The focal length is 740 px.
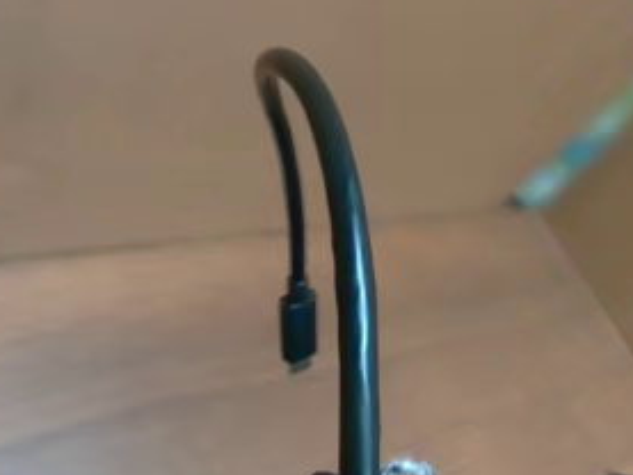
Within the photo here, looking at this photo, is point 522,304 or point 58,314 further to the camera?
point 522,304

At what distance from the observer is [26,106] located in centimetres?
54.0

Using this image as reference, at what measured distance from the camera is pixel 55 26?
495 mm

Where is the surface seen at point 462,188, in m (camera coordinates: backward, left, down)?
(-0.946, -0.189, -0.063)

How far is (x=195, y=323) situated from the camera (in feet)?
2.328

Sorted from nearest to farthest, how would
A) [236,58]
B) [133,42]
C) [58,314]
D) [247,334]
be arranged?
1. [133,42]
2. [236,58]
3. [58,314]
4. [247,334]

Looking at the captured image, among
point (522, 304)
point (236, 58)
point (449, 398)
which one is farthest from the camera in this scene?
point (522, 304)

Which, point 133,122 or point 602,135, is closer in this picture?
point 133,122

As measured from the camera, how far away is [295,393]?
709 millimetres

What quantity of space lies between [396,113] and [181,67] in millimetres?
251

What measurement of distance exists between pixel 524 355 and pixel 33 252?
0.558 meters

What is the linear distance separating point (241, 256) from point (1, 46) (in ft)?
1.144

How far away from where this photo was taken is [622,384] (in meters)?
0.929

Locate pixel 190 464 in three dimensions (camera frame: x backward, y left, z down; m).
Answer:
(-0.622, 0.103, 0.189)

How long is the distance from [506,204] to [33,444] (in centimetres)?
71.5

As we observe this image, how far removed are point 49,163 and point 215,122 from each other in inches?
5.35

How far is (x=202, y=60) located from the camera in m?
0.574

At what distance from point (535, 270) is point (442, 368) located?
26.7 centimetres

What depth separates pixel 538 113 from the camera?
870 millimetres

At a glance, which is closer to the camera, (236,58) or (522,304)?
(236,58)

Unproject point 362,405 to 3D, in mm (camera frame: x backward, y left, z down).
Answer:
(-92, -6, 21)

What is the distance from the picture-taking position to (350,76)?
2.182 ft

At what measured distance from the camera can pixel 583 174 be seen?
103.4 centimetres
